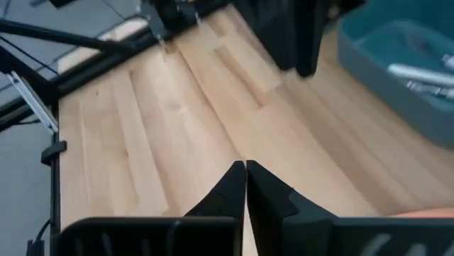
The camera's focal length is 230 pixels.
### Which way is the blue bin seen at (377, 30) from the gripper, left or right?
right

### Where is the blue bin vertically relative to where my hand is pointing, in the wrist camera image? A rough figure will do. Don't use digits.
eight centimetres up

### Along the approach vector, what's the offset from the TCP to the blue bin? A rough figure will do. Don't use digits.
thirty-five centimetres

